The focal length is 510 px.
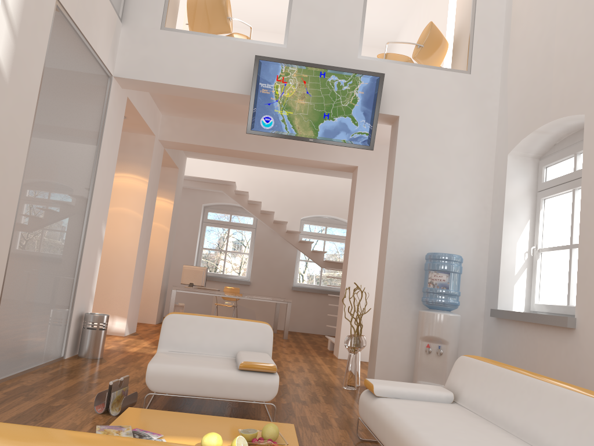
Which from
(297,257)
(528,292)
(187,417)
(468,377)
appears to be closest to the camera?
(187,417)

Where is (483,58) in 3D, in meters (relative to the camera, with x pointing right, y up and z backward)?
(2.13, 1.87, -5.87)

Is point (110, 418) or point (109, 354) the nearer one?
point (110, 418)

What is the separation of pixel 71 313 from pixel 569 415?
4.55 meters

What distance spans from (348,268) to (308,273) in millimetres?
6047

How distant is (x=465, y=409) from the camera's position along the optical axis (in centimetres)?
312

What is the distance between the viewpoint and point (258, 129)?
18.1ft

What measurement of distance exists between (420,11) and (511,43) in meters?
1.07

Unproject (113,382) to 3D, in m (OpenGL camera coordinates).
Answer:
(-1.22, -1.06, -3.42)

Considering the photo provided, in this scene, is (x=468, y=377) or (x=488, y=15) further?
(x=488, y=15)

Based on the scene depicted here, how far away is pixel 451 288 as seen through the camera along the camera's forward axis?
16.7ft

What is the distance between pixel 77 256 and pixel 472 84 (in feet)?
15.3

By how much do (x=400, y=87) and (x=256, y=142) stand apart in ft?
9.66

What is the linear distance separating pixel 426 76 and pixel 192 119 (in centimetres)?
383

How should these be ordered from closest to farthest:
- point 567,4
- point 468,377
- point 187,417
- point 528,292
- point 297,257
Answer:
point 187,417 → point 468,377 → point 567,4 → point 528,292 → point 297,257

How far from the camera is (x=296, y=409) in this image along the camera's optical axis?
4179 millimetres

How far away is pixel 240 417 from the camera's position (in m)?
3.73

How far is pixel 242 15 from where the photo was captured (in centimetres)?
575

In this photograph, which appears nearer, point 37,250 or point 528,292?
point 37,250

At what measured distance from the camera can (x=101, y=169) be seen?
5.53 metres

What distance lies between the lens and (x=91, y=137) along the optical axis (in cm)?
518

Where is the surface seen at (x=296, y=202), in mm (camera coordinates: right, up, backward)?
(-20, 467, -12014)

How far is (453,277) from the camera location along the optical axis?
5.12 metres
